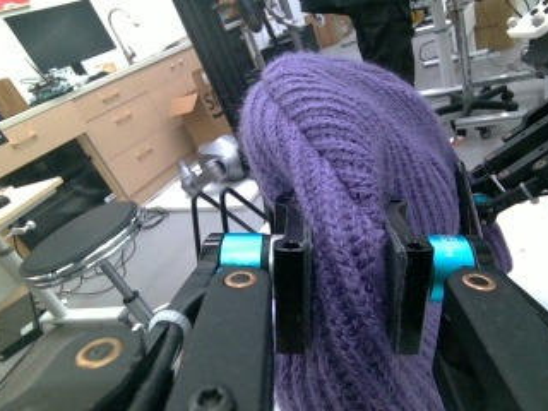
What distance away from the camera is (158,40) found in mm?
3276

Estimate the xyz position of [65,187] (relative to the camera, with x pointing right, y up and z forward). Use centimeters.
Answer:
(-128.3, 11.2, 239.3)

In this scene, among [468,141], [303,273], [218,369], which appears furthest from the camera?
[468,141]

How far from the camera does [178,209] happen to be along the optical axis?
2371 mm

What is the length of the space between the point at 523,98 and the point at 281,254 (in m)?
2.27

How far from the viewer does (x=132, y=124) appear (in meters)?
2.67

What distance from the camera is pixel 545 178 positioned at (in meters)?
0.18

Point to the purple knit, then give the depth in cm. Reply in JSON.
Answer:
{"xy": [341, 213], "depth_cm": 9.0}

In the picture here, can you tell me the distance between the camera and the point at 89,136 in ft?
8.02

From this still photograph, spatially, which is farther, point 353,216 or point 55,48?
point 55,48

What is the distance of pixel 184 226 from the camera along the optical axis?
2.20m

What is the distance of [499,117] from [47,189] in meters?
1.94

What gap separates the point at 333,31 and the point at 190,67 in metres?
2.03

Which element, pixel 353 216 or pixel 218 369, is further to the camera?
pixel 353 216

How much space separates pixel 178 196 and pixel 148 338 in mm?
2527

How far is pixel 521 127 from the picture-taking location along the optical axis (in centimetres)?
23.7

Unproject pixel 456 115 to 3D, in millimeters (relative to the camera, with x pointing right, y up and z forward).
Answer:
(1053, 520, 2065)

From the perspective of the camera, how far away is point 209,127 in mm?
2716
